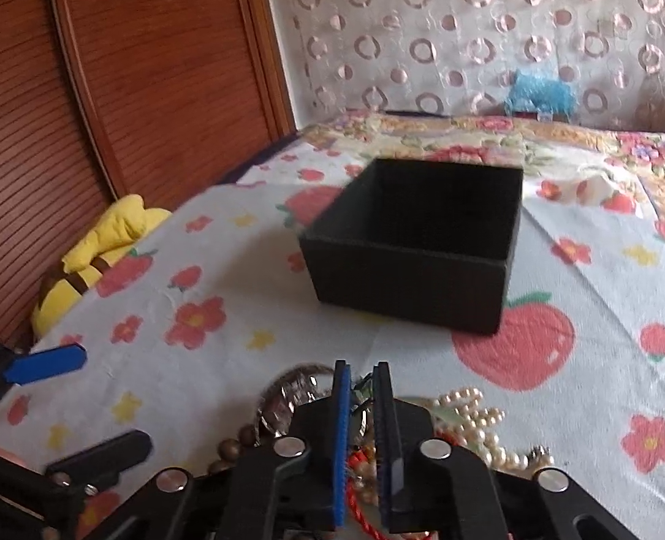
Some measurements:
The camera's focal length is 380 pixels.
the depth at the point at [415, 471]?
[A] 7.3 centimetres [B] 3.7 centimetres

A

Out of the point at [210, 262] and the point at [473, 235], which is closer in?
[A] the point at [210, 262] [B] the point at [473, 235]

B

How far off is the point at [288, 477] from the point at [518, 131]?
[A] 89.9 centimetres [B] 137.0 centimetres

B

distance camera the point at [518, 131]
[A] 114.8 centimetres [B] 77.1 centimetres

A

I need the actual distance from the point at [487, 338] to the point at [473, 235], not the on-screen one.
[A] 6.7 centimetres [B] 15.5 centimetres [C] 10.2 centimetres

C

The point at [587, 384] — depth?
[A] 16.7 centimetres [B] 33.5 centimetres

A

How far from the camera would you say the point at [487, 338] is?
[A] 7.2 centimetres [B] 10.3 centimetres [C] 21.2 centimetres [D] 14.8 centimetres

C

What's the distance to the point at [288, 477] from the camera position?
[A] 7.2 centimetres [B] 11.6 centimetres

A

